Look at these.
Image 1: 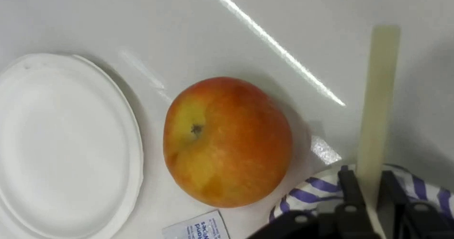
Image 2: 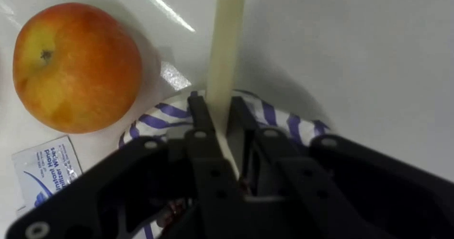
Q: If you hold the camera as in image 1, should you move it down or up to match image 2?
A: down
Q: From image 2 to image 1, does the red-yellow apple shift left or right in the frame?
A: right
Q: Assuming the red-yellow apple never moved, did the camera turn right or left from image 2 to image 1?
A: left
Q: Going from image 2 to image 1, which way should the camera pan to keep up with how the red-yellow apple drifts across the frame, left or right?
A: right
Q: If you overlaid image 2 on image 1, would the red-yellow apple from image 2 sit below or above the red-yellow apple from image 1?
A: above
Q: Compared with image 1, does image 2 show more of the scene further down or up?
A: down
